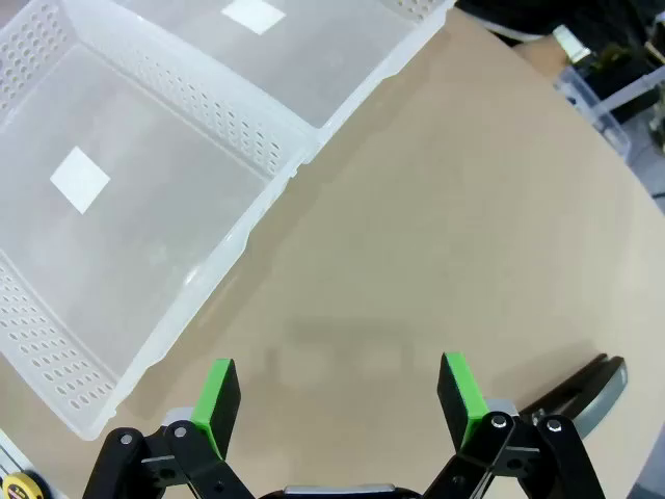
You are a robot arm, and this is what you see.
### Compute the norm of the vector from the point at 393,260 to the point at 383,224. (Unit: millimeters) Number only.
28

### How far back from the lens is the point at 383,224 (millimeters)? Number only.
277

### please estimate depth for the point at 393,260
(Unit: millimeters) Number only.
274

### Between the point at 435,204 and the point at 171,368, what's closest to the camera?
point at 171,368

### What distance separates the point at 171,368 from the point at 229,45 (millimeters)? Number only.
263

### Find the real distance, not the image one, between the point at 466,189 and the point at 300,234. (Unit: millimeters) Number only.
139

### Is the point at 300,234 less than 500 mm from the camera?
Yes

